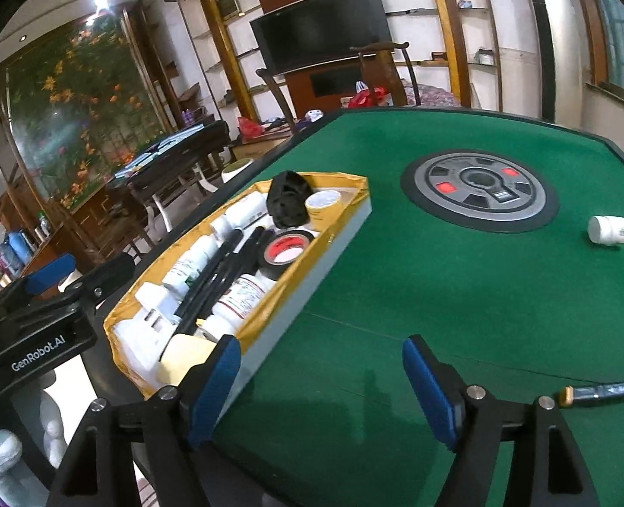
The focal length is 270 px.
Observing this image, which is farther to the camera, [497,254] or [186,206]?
[186,206]

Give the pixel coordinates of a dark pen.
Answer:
[612, 388]

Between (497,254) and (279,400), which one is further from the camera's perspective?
(497,254)

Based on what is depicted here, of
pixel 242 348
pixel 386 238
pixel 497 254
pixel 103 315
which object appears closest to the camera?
pixel 242 348

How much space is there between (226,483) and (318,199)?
0.278 meters

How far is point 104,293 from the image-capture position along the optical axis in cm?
10.9

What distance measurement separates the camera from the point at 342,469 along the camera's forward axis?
120 mm

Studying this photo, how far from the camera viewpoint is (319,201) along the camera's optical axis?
0.284 m

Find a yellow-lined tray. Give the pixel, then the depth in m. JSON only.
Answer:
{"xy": [345, 230], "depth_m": 0.255}

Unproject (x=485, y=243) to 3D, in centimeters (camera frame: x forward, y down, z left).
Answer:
(22.0, -1.2, -16.9)

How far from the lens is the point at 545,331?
0.137 metres

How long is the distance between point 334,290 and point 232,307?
89 millimetres

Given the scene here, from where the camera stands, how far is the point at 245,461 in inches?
5.31

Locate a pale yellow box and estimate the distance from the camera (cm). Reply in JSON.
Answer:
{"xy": [180, 357], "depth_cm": 17.8}

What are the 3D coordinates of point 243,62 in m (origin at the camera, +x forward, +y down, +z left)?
(2.295, -2.101, 0.766)

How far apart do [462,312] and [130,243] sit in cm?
234.7

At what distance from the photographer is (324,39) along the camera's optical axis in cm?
174.1

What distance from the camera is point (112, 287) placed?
11.5cm

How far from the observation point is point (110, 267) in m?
0.117

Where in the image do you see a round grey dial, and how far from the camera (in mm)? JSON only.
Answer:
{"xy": [479, 187], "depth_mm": 288}

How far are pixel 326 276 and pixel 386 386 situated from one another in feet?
0.389

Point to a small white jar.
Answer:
(609, 230)
